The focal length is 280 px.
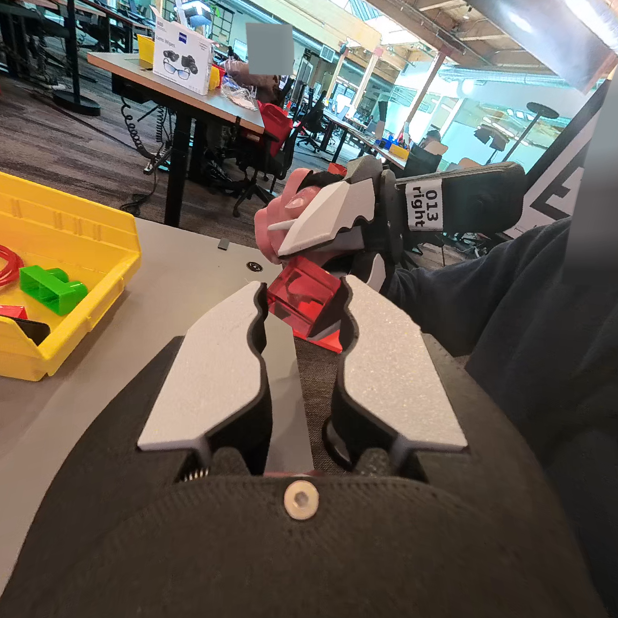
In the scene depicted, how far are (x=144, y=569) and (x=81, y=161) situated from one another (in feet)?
9.13

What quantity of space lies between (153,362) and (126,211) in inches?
82.85

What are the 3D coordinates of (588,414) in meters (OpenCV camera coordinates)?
(0.216, 0.081, 0.223)

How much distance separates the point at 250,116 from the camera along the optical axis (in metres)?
1.51

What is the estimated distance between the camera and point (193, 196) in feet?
7.43

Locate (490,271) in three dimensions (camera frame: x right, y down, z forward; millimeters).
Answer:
(237, -50, 373)

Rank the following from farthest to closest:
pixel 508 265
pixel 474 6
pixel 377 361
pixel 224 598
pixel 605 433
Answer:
pixel 474 6 → pixel 508 265 → pixel 605 433 → pixel 377 361 → pixel 224 598

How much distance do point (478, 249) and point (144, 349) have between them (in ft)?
13.95

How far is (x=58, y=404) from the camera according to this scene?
0.891 feet

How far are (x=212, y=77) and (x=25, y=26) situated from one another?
101.72 inches

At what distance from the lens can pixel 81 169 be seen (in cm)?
193.3

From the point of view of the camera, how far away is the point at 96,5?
3.63 meters

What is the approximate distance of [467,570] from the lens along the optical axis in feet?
0.14

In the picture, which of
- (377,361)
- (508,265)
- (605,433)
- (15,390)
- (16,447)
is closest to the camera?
(377,361)

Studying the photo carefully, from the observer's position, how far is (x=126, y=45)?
4.42 metres

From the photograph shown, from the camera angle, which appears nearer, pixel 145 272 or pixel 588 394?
pixel 588 394

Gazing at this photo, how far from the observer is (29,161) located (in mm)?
1750

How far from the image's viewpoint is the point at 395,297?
15.94 inches

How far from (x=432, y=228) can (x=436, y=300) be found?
0.20 metres

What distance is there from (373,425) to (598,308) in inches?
12.15

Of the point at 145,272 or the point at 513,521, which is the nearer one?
the point at 513,521

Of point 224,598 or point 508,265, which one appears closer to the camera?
point 224,598

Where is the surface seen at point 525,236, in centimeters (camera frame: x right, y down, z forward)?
(28.0, -9.5, 36.9)
